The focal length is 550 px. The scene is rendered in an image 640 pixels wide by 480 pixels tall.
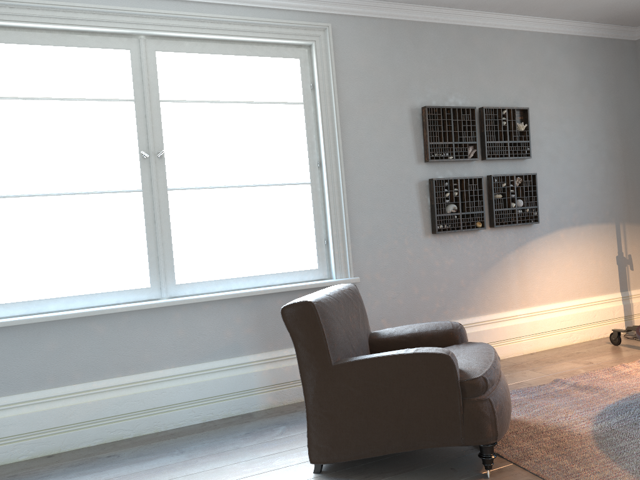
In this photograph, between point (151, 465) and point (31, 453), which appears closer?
point (151, 465)

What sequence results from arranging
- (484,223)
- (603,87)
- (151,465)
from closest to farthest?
(151,465)
(484,223)
(603,87)

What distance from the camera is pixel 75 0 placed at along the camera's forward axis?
3.27 meters

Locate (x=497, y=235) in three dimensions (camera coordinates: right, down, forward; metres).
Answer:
(1.42, 0.00, 4.43)

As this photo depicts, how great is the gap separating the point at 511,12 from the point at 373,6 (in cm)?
124

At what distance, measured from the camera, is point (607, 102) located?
4989mm

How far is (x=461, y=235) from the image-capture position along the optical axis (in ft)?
14.1

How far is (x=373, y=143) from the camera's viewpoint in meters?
4.02

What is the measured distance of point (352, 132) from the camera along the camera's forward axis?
3955 millimetres

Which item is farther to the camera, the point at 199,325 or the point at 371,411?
the point at 199,325

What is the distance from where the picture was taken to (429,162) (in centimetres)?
420

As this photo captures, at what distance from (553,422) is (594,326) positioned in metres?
2.26

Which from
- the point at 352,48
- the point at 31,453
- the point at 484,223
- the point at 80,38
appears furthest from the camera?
the point at 484,223

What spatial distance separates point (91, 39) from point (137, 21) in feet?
0.97

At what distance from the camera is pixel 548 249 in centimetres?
464

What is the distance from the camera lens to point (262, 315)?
3638 mm

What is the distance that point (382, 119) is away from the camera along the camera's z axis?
406cm

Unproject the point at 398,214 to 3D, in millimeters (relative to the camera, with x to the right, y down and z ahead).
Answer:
(578, -165, 4081)

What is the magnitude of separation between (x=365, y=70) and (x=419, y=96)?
1.55 feet

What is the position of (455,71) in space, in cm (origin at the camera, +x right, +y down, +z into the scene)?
(106, -129, 434)

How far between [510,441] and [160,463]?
5.67 ft

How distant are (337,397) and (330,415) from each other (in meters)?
0.09

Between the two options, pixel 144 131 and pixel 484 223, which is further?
pixel 484 223
